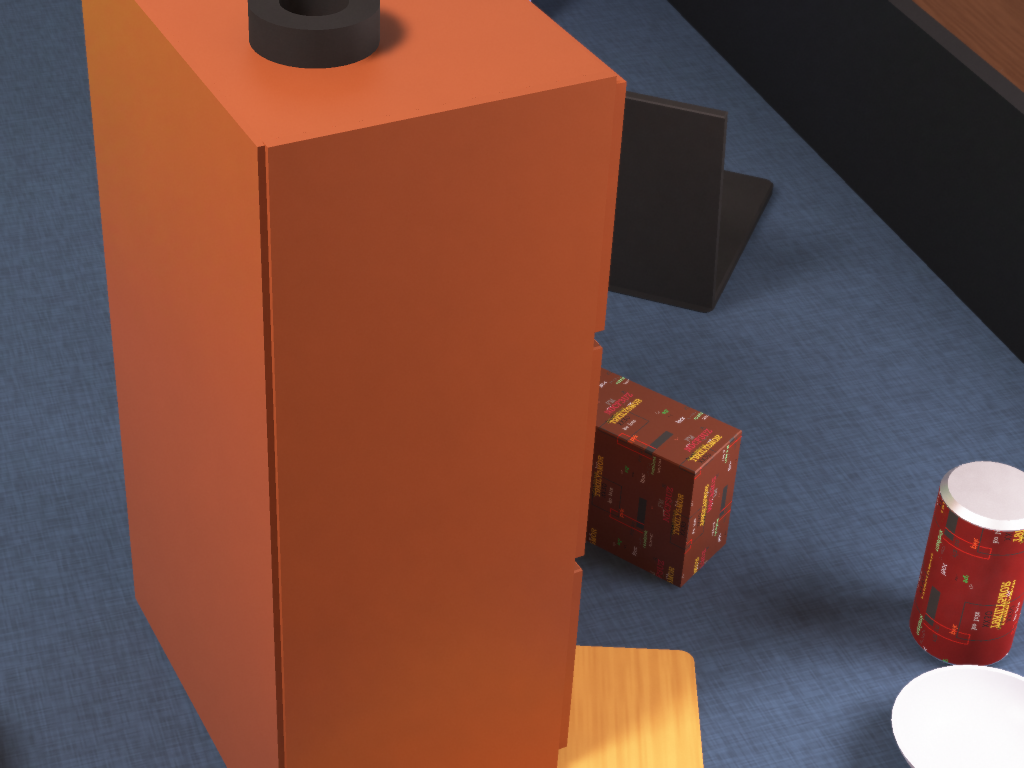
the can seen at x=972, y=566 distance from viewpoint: 1.19 m.
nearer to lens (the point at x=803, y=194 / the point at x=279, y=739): The point at x=279, y=739.
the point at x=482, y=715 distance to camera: 1.08 m.
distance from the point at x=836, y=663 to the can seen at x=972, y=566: 0.11 m.
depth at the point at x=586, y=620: 1.26 m.
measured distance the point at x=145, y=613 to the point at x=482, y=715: 0.27 m.
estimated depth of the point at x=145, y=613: 1.24 m.
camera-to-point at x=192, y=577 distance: 1.10 m.
